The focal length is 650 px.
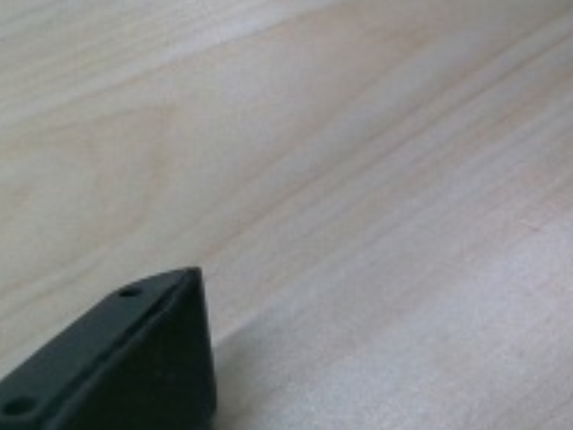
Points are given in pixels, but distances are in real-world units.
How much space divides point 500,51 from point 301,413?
86mm

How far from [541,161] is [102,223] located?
0.274 ft

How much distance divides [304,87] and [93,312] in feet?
0.240

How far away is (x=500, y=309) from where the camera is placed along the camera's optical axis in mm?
105

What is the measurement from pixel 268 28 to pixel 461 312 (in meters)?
0.079

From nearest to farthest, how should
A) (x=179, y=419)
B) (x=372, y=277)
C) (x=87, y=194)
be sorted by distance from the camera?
(x=179, y=419) → (x=372, y=277) → (x=87, y=194)

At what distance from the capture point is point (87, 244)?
0.127 m

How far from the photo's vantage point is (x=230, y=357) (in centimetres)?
11.0

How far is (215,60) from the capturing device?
14.6 cm

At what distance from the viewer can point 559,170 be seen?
117mm

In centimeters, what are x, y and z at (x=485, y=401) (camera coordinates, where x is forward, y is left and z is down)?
(9.7, -3.1, 3.0)

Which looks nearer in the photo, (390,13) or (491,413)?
(491,413)

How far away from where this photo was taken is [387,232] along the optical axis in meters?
0.117

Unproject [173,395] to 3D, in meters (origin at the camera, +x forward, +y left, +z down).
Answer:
(0.082, 0.013, 0.022)

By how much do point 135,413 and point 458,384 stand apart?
0.051 m

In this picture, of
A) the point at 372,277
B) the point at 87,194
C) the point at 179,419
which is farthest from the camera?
the point at 87,194

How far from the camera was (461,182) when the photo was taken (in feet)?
0.391

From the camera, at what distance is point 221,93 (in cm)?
14.1

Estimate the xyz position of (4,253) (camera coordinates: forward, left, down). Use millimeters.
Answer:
(130, 50, 7)

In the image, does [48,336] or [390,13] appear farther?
[390,13]

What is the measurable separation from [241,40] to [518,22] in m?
0.061

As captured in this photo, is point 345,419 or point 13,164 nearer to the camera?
point 345,419

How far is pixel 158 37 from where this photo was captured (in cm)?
15.3
